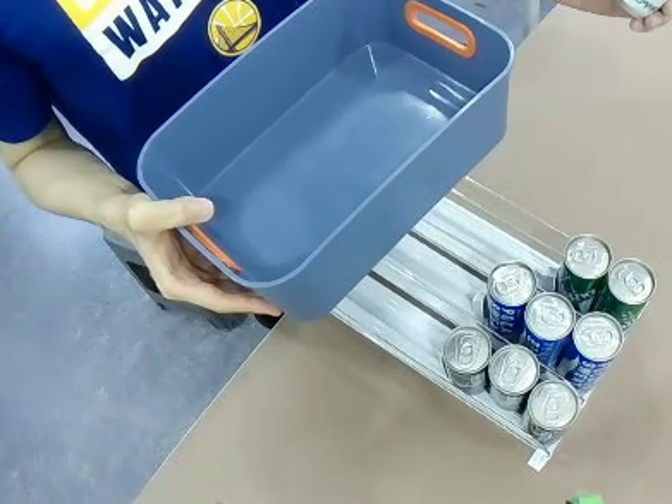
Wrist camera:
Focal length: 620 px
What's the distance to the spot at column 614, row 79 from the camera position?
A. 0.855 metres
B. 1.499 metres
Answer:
A. 0.855 metres
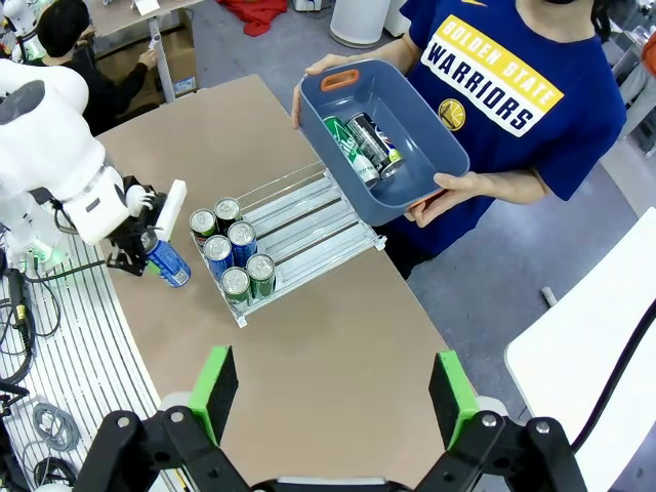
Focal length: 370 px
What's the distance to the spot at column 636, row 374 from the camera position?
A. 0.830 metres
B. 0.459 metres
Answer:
A. 0.830 metres
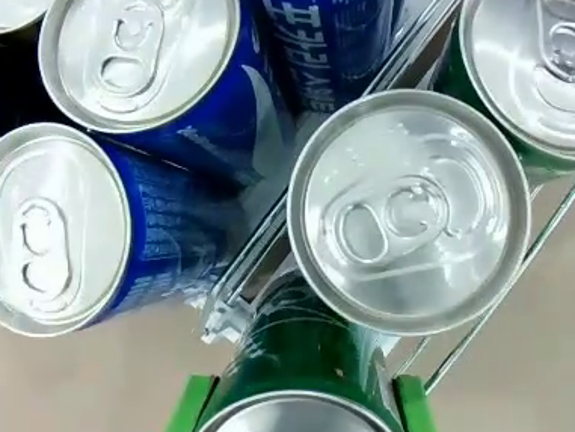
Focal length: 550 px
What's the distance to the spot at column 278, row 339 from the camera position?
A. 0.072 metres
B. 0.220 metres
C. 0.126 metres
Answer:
C. 0.126 metres
